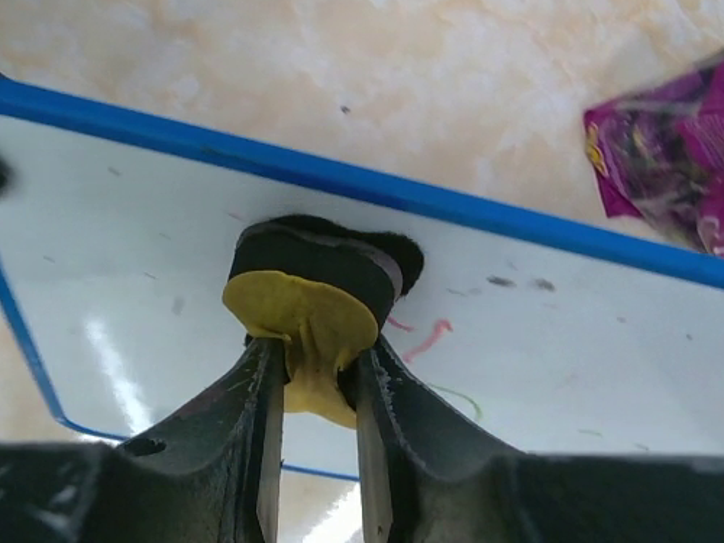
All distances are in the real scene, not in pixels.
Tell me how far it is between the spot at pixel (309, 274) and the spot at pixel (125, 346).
I get 10 centimeters.
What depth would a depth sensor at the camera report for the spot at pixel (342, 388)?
Estimated at 10 centimeters.
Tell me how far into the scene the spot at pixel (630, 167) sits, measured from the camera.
Maybe 33 centimeters.
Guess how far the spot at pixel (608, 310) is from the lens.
About 15 centimeters from the camera.
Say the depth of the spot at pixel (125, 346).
Approximately 19 centimeters.
